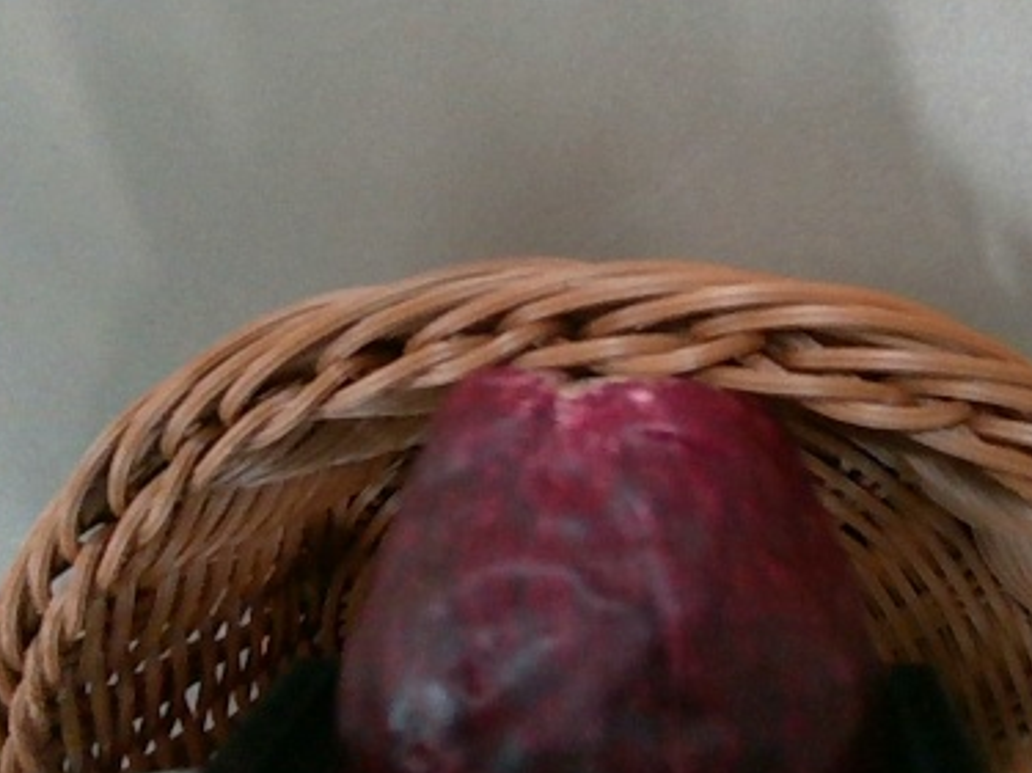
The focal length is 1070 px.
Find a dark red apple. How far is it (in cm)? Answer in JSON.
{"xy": [604, 653], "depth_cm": 12.1}
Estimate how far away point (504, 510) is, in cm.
12.8
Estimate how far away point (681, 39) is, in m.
0.189
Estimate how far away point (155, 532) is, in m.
0.146
